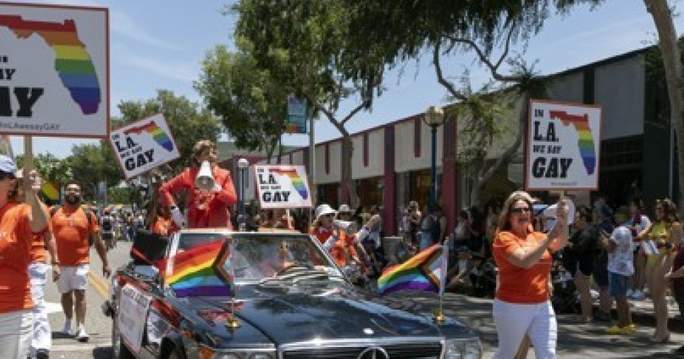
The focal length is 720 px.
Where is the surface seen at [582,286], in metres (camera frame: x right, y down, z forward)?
(3.51, 1.57, 10.67)

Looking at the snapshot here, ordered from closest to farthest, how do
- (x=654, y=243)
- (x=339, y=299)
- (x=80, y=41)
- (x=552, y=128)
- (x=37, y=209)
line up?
(x=37, y=209), (x=339, y=299), (x=80, y=41), (x=552, y=128), (x=654, y=243)

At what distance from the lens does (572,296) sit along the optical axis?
1172cm

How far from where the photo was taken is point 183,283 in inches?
208

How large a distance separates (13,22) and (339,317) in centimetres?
383

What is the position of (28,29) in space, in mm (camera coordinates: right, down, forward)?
(-2662, -1278, 6091)

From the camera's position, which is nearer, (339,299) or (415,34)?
(339,299)

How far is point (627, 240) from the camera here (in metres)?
10.4

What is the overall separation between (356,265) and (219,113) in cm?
2750

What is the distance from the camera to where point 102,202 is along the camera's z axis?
6507 centimetres

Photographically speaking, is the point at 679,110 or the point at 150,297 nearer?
the point at 150,297

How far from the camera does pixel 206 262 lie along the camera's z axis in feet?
17.0

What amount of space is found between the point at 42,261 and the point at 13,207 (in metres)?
2.97

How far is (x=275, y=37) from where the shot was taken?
22154mm

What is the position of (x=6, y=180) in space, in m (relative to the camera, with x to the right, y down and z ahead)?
(-2.01, 0.00, 4.27)

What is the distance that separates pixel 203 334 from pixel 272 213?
18077 mm

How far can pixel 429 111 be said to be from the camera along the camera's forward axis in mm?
15619

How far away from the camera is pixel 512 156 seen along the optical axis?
674 inches

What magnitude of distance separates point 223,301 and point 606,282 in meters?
7.50

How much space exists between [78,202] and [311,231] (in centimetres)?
378

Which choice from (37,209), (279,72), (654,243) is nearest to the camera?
(37,209)

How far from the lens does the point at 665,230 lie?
35.3 feet

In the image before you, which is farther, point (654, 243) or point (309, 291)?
point (654, 243)
